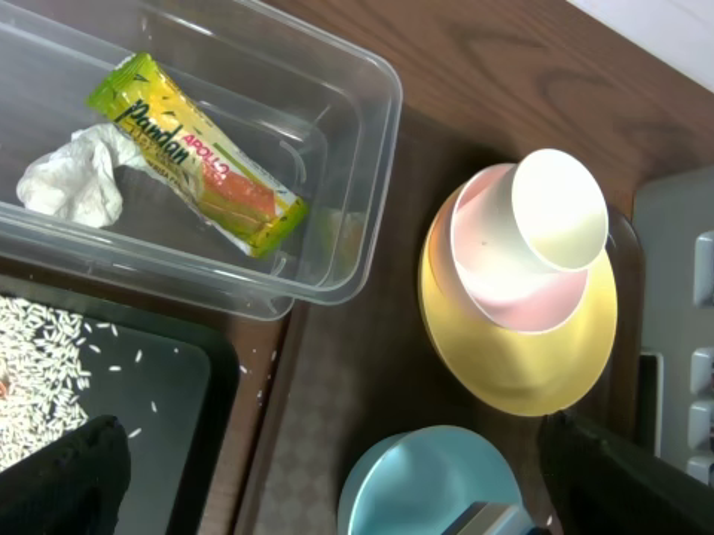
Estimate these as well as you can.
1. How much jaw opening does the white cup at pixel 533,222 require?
9.2 cm
